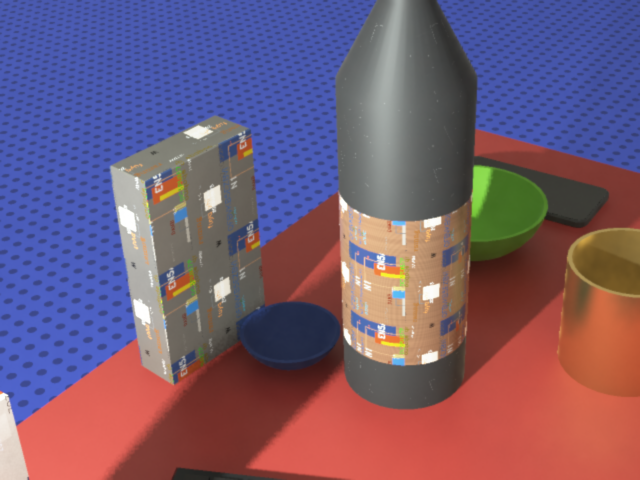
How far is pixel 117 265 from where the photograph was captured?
2.482 meters

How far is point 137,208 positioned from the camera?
0.708m

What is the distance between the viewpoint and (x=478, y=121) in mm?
3041

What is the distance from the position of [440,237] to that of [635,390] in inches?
7.61

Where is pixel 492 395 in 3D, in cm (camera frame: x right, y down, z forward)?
(12.3, 11.0, 75.9)

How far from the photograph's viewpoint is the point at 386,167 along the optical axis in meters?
0.648

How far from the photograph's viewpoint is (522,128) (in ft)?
9.821

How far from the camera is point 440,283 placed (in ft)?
2.289

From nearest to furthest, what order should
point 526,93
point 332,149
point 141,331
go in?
point 141,331
point 332,149
point 526,93

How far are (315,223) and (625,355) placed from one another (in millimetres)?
329

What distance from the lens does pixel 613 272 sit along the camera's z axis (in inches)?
31.36

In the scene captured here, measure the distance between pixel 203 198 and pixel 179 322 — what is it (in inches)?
3.66

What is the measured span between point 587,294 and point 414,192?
0.157 metres

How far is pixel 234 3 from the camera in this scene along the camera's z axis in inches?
154.78

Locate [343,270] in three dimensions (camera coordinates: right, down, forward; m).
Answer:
(0.016, 0.021, 0.725)

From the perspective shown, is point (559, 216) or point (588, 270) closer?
point (588, 270)

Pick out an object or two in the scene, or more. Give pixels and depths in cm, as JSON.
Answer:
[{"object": "box", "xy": [190, 244], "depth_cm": 74.2}]

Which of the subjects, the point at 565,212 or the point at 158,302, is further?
the point at 565,212
